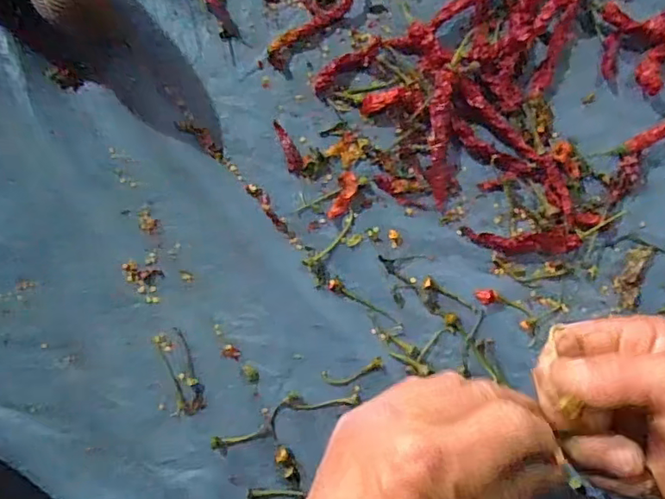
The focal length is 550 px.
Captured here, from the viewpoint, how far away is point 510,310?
39.9cm

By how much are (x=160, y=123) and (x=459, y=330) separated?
27.6 centimetres

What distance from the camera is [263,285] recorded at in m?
0.413

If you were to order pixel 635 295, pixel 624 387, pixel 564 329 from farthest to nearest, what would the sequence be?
pixel 635 295 > pixel 564 329 > pixel 624 387

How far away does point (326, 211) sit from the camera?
41.2 centimetres

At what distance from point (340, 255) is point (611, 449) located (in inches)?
8.70

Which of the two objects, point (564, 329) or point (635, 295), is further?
point (635, 295)

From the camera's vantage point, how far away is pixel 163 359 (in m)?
0.407

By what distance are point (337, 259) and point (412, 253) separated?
0.056 m

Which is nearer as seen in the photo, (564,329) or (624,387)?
(624,387)

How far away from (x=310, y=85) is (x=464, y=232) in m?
0.161

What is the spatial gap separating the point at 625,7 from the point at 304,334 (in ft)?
1.135

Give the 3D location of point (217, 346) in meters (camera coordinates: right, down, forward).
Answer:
(-0.085, 0.072, 0.410)

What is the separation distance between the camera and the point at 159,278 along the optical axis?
0.410 meters

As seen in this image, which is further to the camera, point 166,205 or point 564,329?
point 166,205

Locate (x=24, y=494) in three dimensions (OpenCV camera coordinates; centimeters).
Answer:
(-22.2, 17.7, 40.3)

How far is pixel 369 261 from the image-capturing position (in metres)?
0.409

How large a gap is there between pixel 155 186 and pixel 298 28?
0.163m

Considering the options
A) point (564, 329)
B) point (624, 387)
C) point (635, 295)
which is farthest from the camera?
point (635, 295)

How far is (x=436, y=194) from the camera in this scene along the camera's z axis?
0.408 meters

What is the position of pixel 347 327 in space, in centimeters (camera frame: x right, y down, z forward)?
(1.1, 5.8, 40.7)

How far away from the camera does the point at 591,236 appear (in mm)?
400

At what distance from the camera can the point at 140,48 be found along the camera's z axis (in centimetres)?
43.0
